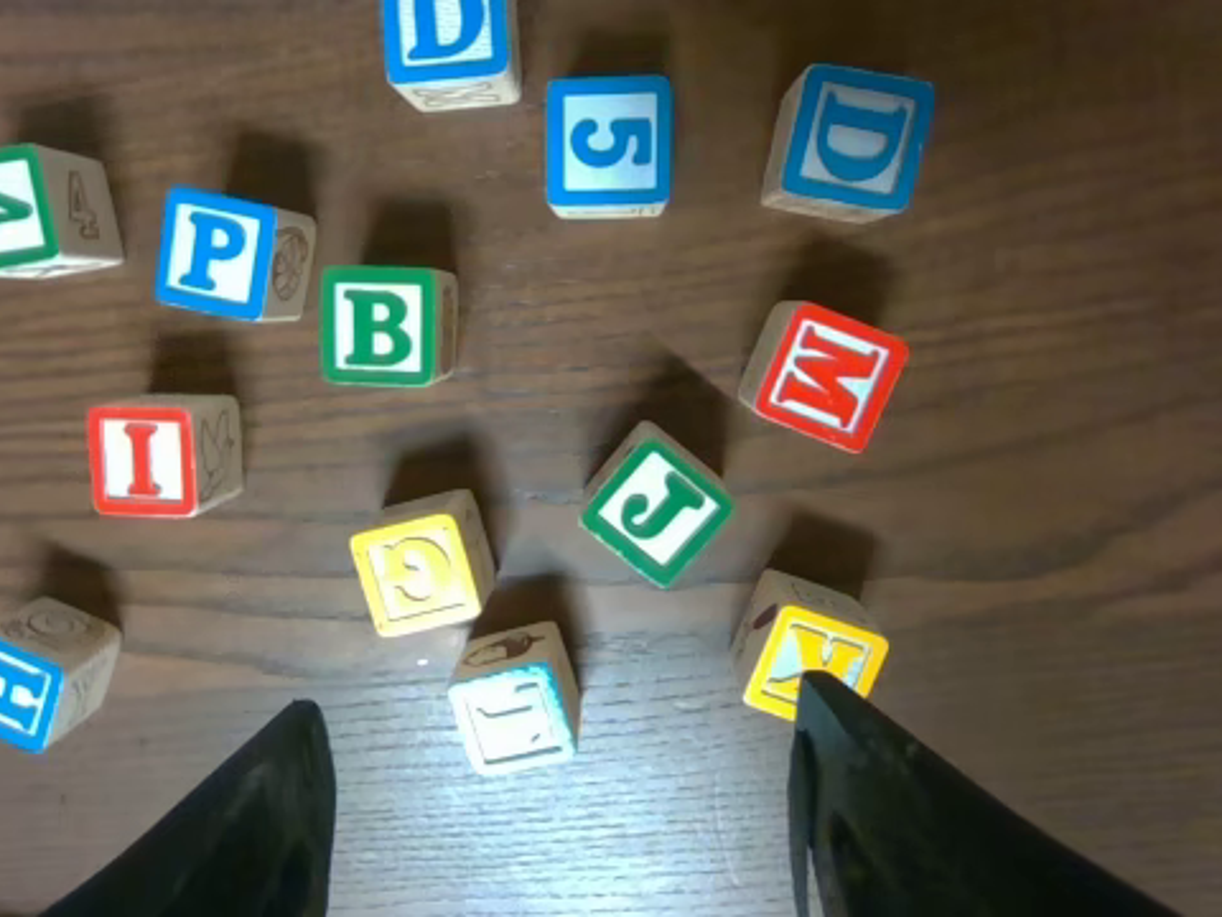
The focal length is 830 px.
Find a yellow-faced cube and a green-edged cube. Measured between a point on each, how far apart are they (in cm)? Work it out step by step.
Yellow-faced cube: at (810, 632), depth ≈ 21.6 cm
Green-edged cube: at (385, 304), depth ≈ 21.2 cm
Offset across the image ≈ 13.9 cm
Depth offset = 21.6 - 21.2 = 0.4 cm
Total distance = √(offset across the image² + depth offset²) = √(13.9² + 0.4²) = 13.9 cm
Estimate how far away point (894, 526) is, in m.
0.239
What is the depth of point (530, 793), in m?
0.265
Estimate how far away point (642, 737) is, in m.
0.258
